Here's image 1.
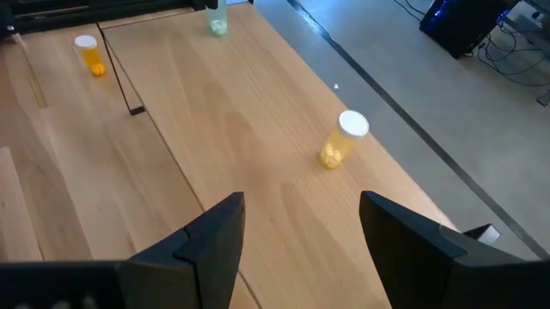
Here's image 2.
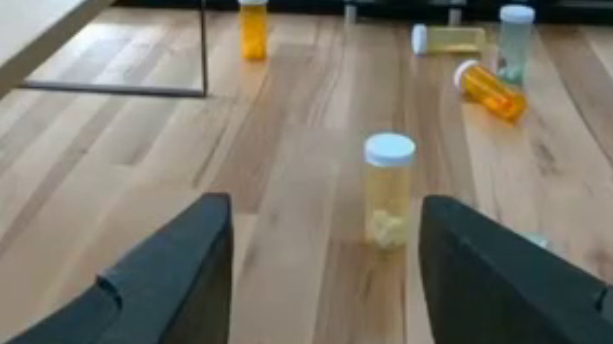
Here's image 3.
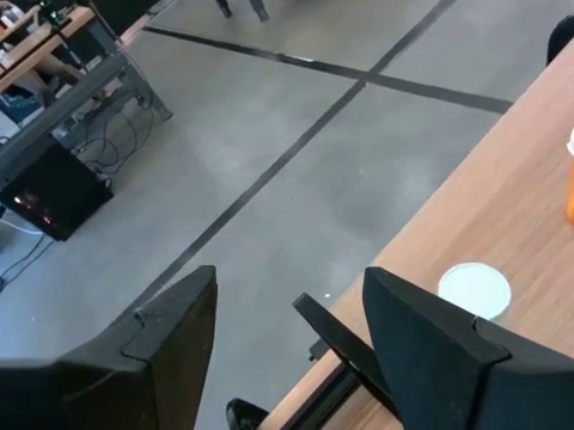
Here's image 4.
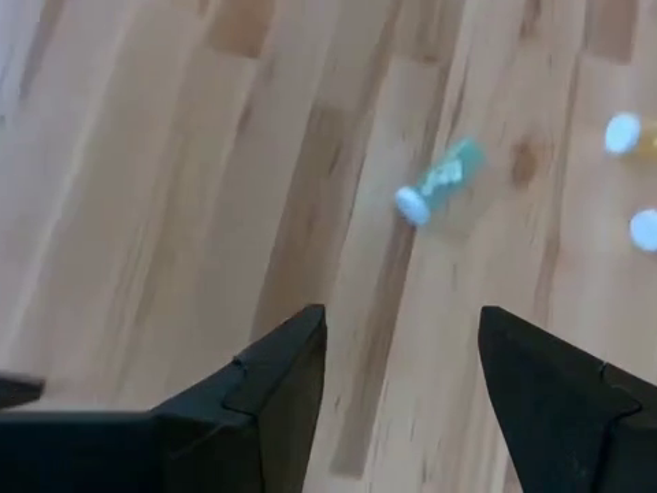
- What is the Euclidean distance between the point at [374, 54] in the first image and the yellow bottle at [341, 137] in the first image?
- ~214.7 centimetres
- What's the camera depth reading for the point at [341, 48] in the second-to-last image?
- ~228.6 centimetres
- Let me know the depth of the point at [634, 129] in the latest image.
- ~27.6 centimetres
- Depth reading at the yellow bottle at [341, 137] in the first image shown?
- ~23.7 centimetres
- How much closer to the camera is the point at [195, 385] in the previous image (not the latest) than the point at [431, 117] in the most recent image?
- 22.0 centimetres
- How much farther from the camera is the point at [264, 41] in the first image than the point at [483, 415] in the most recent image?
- 9.7 centimetres
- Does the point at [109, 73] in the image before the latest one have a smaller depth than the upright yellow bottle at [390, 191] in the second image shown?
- no
